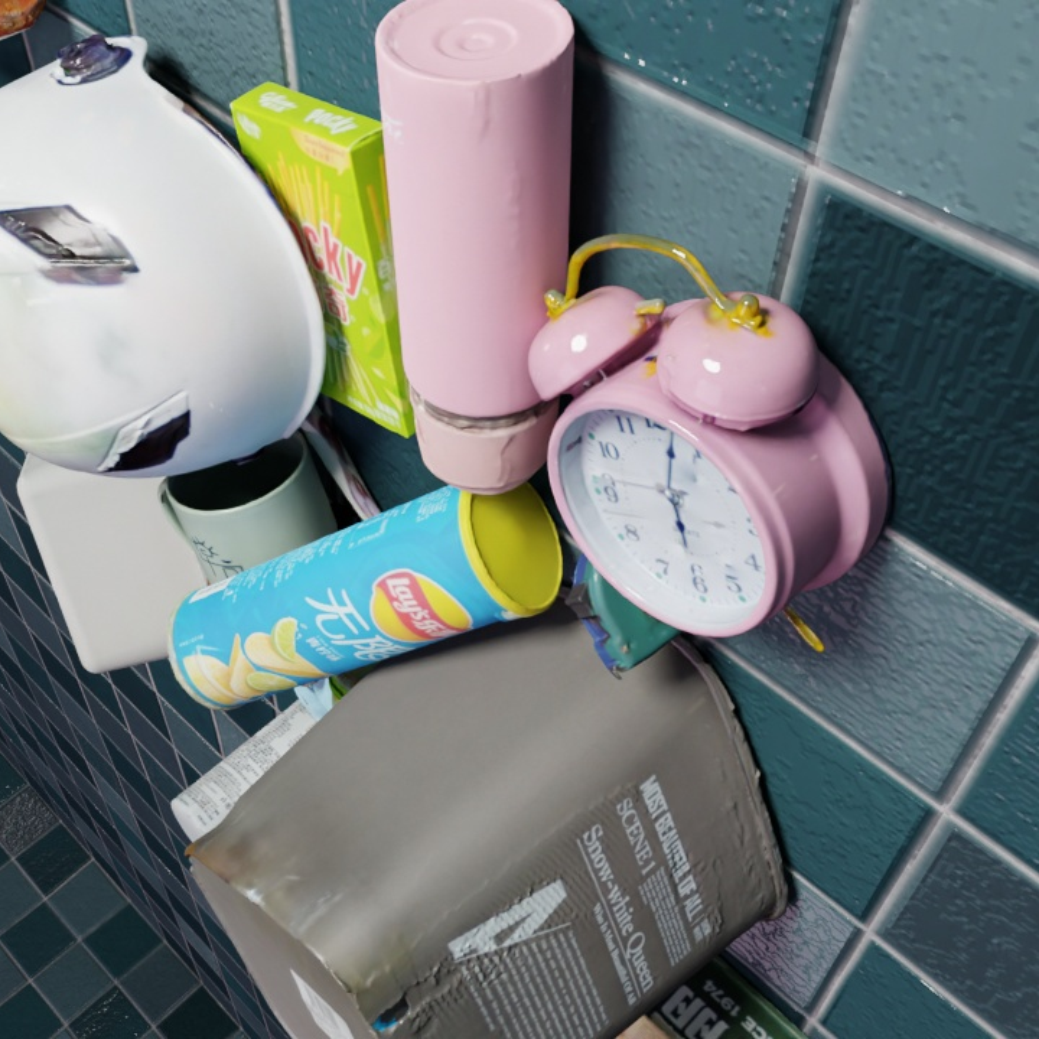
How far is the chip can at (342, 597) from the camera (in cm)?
66.1
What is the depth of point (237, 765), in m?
0.973
